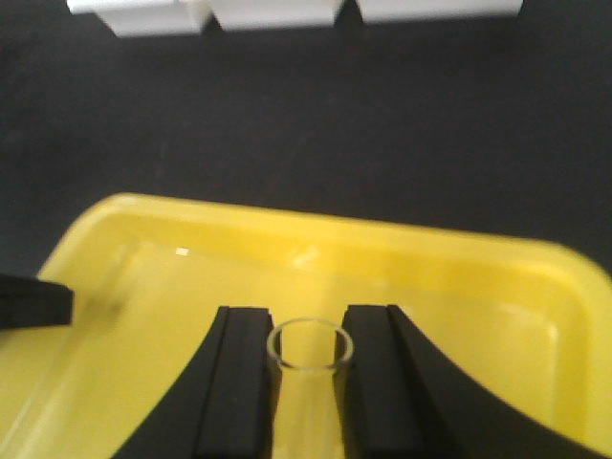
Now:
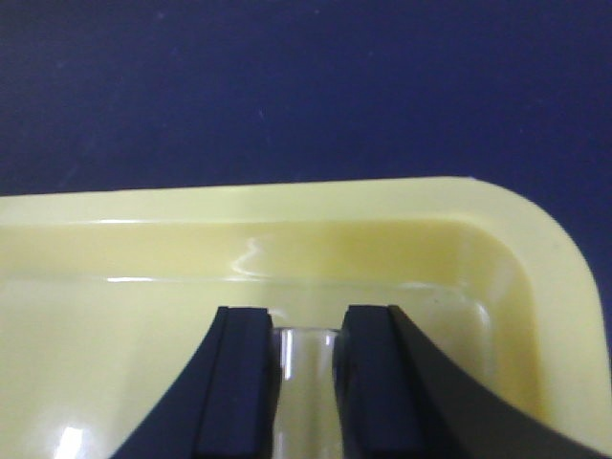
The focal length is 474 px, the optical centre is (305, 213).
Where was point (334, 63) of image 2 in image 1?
[465, 165]
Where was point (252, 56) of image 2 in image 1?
[402, 147]
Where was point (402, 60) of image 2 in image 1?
[518, 174]
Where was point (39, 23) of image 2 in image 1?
[230, 84]
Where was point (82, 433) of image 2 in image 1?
hidden
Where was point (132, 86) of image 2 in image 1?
[306, 150]
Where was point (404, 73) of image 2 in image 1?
[518, 183]
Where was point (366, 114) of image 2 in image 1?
[487, 208]
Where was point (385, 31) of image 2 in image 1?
[507, 149]
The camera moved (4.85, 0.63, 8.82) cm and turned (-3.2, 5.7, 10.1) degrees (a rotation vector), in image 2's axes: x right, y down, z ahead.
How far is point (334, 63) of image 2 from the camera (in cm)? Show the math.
Match in image 1: (465, 165)
Lens distortion: small
With the camera's turn undone = (465, 165) rotated by (3.2, -5.7, -10.1) degrees = (403, 117)
Disparity in x = 403 - 334 = 69 px
Pixels from centre = 403 - 305 = 98 px
Depth = (focal length * move right - pixels from centre * move ahead) / disparity = (474 * 4.85 - 98 * 8.82) / 69 = (2298.9 - 864.36) / 69 = 1434.54 / 69 = 20.8 cm
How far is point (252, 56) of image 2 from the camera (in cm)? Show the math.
Match in image 1: (402, 147)
Lens distortion: small
With the camera's turn undone = (402, 147) rotated by (3.2, -5.7, -10.1) degrees = (339, 109)
Disparity in x = 339 - 252 = 87 px
Pixels from centre = 339 - 305 = 34 px
Depth = (focal length * move right - pixels from centre * move ahead) / disparity = (474 * 4.85 - 34 * 8.82) / 87 = (2298.9 - 299.88) / 87 = 1999.02 / 87 = 23.0 cm
